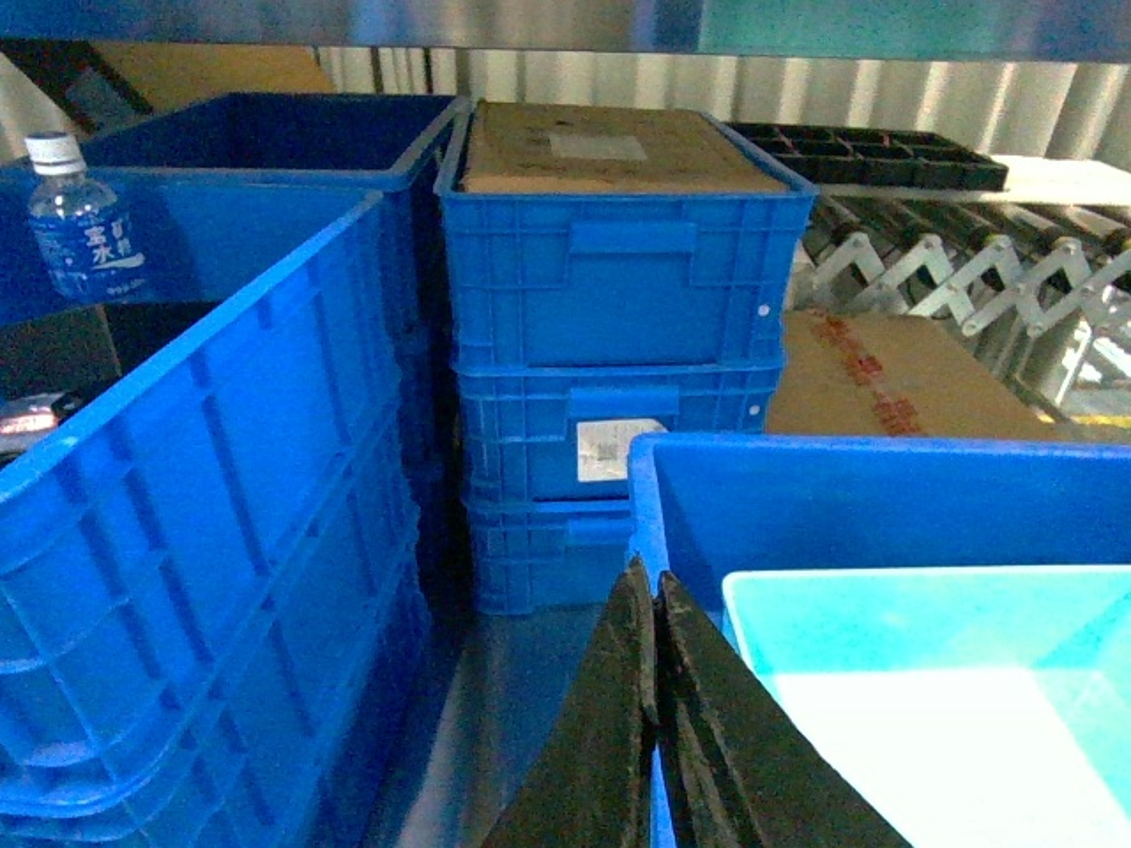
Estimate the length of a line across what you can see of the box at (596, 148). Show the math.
Real size ≈ 27.5 cm
Edge pixels: (469, 148), (736, 148)
Size in pixels = 736 - 469 = 267 px
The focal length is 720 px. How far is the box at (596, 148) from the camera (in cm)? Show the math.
Distance from the camera = focal length · real size / size in pixels = 720 · 27.5 / 267 = 74.2 cm
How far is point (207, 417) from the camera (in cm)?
34.7
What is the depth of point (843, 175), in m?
1.163
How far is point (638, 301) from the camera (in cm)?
62.3
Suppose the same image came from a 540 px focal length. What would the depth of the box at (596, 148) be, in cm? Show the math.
Distance from the camera = focal length · real size / size in pixels = 540 · 27.5 / 267 = 55.6 cm
